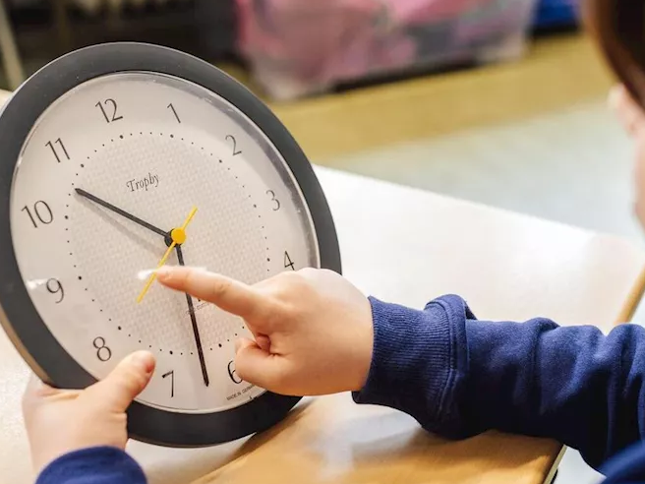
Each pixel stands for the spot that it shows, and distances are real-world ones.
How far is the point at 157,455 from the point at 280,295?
0.13 metres

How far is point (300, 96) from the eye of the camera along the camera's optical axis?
272cm

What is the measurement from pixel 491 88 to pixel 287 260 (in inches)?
88.5

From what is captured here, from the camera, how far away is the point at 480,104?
276 cm

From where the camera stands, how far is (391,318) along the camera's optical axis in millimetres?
674

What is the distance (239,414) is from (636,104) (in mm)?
320

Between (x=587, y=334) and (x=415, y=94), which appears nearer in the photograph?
(x=587, y=334)

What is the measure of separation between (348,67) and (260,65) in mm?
233

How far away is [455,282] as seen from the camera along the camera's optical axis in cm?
84

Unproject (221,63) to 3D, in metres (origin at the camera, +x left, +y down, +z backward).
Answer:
(0.28, -0.50, -2.92)

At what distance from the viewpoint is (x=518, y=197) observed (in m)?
2.30

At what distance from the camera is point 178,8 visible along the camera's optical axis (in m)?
3.07

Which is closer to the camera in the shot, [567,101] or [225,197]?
[225,197]

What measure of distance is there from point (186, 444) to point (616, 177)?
6.40ft

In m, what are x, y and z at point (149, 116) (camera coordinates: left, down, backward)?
(0.11, -0.08, -0.67)

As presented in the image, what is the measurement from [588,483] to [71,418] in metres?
1.11

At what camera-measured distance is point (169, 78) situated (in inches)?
27.0

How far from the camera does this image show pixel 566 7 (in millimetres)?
3156

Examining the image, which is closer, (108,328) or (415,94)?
(108,328)

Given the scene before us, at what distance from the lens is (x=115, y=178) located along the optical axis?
651 millimetres

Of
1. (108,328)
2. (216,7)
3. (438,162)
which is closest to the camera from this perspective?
(108,328)

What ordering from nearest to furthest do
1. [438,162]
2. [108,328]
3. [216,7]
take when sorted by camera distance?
1. [108,328]
2. [438,162]
3. [216,7]

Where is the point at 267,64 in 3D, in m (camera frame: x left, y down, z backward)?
(0.14, -0.46, -2.70)
